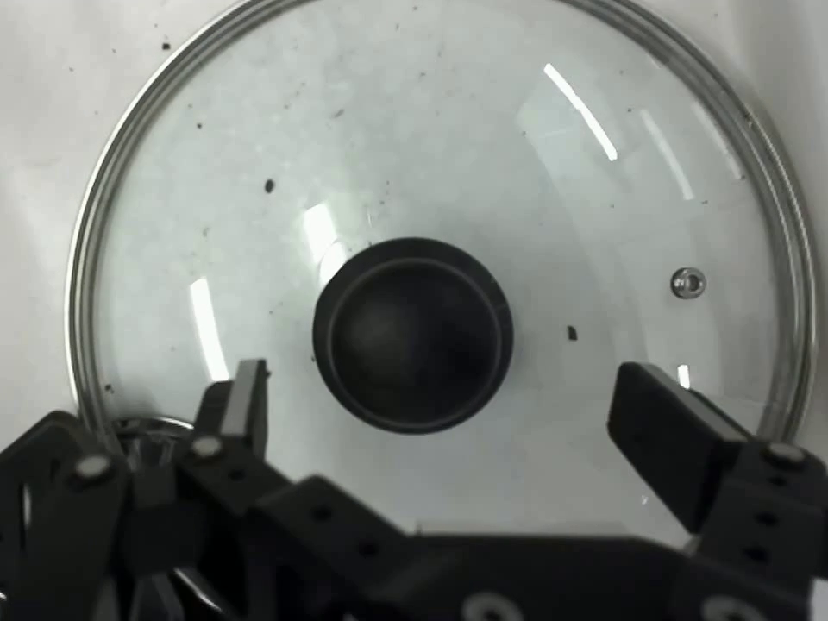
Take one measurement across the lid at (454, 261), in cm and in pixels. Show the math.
Actual span ≈ 25.7 cm
Opposite edges: (74, 244), (811, 278)
Span in the image = √((811 − 74)² + (278 − 244)²) = 738 px
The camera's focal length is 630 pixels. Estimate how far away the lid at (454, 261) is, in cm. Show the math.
Distance = focal length × actual span ÷ span in the image = 630 × 25.7 ÷ 738 = 21.9 cm
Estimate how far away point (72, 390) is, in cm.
25.0
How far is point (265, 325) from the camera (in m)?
0.235
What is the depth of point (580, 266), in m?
0.217
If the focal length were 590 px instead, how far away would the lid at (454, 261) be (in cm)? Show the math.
Distance = focal length × actual span ÷ span in the image = 590 × 25.7 ÷ 738 = 20.5 cm
